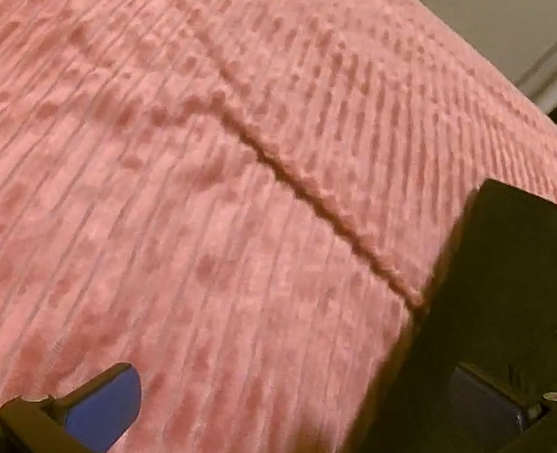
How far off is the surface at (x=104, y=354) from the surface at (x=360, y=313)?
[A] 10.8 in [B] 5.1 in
[B]
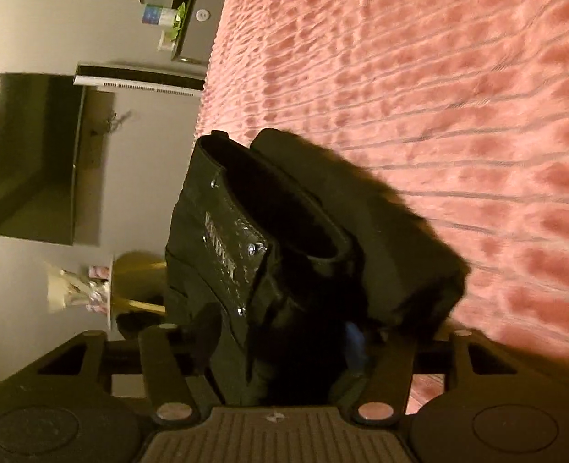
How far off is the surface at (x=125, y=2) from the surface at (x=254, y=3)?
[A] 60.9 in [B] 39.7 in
[A]
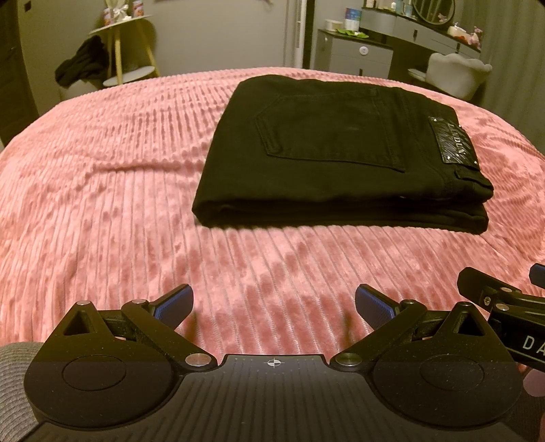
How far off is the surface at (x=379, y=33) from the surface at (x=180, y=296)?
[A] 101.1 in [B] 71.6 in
[B]
